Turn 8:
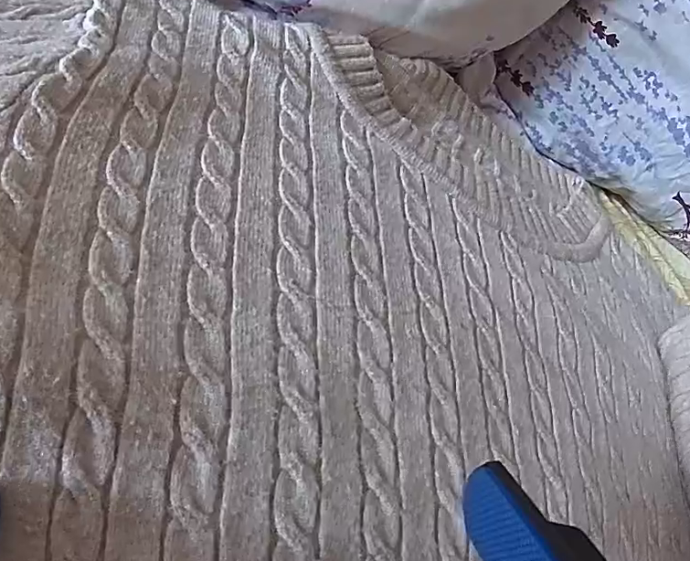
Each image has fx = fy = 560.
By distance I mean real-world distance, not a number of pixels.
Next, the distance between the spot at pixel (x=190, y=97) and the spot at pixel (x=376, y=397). 12.3 cm
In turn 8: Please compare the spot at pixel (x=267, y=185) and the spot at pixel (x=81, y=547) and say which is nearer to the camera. the spot at pixel (x=81, y=547)
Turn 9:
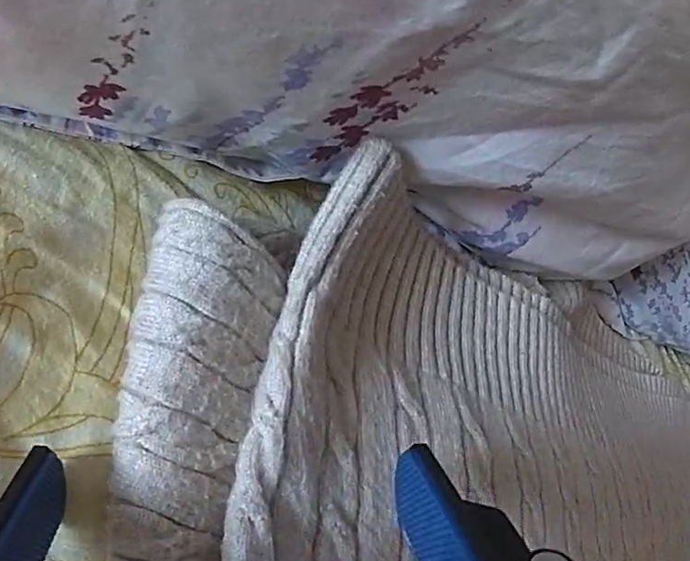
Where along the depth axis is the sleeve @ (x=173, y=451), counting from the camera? 11.1 cm
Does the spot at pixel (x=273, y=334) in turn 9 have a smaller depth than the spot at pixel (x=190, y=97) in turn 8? yes
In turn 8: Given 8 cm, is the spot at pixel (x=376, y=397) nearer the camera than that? no
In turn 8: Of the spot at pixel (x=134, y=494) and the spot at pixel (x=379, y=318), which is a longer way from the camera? the spot at pixel (x=379, y=318)
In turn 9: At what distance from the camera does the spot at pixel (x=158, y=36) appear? 10.0 cm
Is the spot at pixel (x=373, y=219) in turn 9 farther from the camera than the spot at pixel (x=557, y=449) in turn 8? no
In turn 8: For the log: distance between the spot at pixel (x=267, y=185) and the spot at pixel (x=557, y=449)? 14.9 cm
